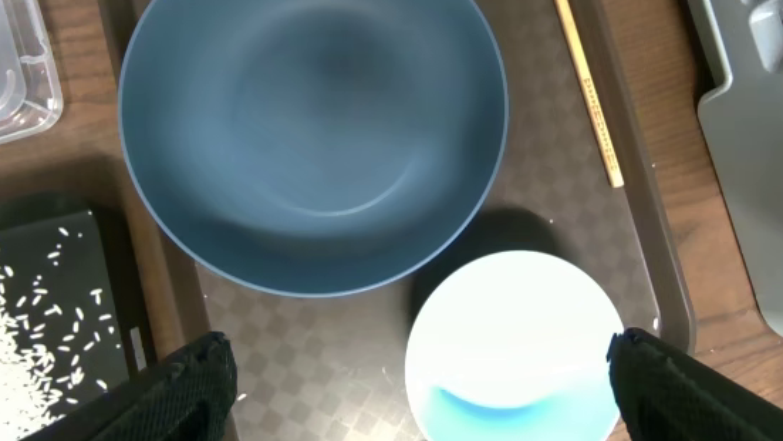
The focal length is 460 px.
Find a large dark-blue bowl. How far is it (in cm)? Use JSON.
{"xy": [311, 114], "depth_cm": 28.5}
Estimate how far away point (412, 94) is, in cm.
29.2
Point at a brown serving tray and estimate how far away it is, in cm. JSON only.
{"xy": [532, 148], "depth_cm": 29.7}
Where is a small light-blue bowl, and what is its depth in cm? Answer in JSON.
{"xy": [515, 347], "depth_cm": 28.3}
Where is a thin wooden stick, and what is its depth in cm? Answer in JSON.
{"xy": [577, 56], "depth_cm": 30.0}
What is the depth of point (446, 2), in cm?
26.2
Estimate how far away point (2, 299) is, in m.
0.262
